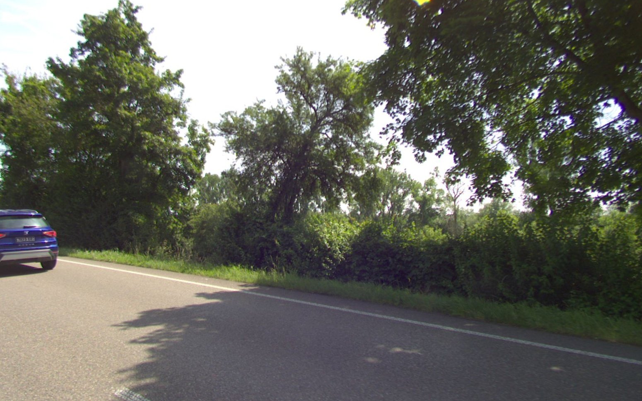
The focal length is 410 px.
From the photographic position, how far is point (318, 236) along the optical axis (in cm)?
1081

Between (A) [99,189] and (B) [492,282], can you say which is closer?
(B) [492,282]

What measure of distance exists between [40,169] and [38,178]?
96cm

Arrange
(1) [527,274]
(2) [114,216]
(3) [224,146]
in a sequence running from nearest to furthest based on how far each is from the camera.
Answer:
(1) [527,274]
(3) [224,146]
(2) [114,216]

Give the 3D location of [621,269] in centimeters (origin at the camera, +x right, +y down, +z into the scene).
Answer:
(499, 113, 735)

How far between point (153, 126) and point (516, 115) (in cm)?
1324

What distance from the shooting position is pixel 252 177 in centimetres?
1330

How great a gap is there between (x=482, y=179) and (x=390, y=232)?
3055 mm

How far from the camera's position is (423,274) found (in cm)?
918

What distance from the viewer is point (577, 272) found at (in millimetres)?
7878

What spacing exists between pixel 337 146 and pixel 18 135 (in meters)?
16.9

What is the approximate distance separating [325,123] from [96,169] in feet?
35.8

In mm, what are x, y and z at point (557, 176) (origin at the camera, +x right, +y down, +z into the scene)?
(5898, -574, 10911)

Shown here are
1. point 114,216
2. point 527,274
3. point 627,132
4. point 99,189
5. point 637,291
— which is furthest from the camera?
point 99,189

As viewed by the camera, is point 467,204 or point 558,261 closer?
point 558,261

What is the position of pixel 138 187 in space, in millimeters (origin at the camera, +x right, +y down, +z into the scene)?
(-7151, -486, 15660)

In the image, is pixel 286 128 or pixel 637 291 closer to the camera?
pixel 637 291

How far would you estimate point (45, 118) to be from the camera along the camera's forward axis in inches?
682

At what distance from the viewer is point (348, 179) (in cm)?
1399

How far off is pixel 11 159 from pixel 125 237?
12706 millimetres

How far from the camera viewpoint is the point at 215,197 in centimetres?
1302

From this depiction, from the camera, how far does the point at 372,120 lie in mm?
13452

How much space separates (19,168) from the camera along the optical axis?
21.4 meters
